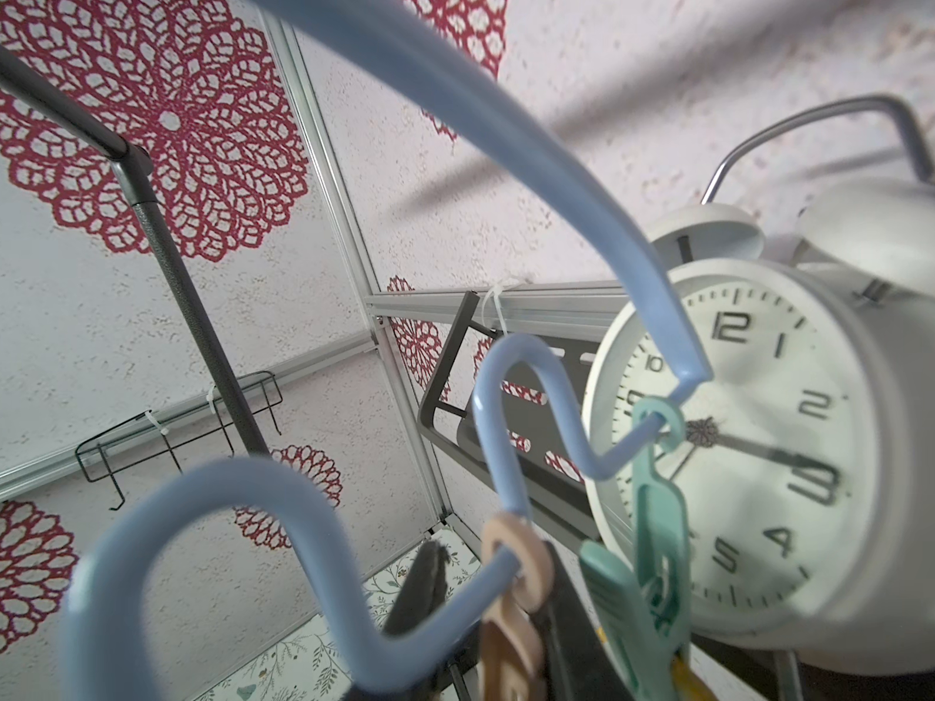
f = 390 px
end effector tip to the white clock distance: 8.1 cm
